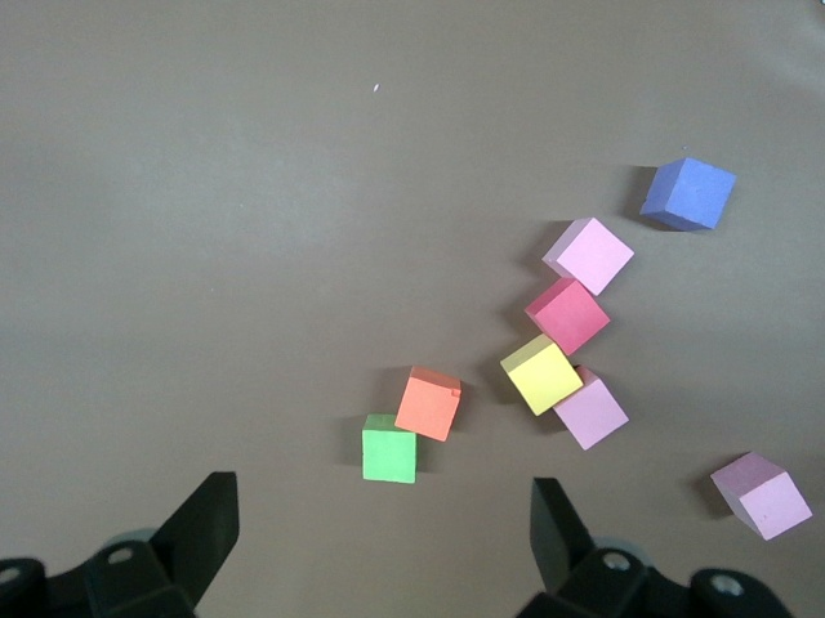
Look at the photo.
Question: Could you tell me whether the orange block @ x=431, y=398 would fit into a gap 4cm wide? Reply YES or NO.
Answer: NO

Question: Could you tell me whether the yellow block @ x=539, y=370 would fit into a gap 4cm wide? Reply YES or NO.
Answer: NO

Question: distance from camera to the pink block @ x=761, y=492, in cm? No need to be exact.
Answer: approx. 56cm

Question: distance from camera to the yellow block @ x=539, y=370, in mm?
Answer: approx. 548mm

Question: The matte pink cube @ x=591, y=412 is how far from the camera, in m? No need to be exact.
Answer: approx. 0.55m

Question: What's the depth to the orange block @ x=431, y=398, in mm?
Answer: approx. 551mm

